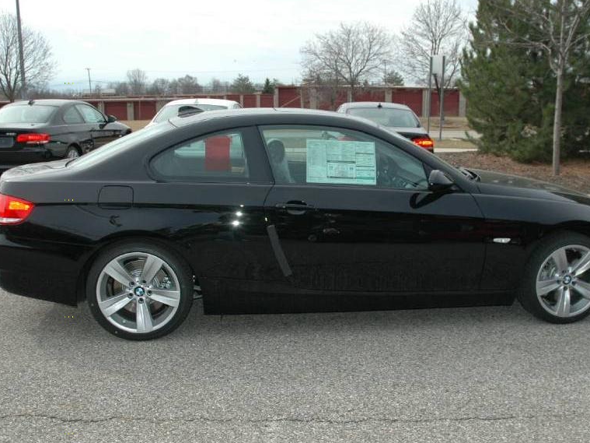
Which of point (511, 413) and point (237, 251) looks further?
point (237, 251)

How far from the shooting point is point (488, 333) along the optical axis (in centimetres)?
449

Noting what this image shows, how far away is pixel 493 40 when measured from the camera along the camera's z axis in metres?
13.5

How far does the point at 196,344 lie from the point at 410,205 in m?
1.71

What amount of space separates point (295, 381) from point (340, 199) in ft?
4.12

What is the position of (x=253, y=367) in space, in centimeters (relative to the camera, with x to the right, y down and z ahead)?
(-25, 89, 395)

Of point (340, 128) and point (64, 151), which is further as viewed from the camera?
point (64, 151)

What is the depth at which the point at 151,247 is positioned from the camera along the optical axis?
14.0 feet

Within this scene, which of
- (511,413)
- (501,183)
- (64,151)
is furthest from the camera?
(64,151)

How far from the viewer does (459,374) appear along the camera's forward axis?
3846 mm

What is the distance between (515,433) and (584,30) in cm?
1114

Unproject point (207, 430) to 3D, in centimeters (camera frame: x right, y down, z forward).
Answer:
(-43, 103, 320)

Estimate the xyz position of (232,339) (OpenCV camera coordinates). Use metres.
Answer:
(-0.43, 0.80, 4.43)

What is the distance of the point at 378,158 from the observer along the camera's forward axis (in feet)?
14.7

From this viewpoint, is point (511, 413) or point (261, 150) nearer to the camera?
point (511, 413)

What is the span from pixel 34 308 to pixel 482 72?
1224 centimetres

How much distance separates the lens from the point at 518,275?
14.9ft

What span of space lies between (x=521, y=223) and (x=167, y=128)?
2556 millimetres

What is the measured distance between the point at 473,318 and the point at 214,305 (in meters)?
1.94

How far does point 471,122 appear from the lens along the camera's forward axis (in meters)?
15.6

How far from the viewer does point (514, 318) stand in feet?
15.7

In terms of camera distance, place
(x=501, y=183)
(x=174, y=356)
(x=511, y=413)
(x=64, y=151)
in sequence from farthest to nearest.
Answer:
1. (x=64, y=151)
2. (x=501, y=183)
3. (x=174, y=356)
4. (x=511, y=413)

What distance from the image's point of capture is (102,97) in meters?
66.2
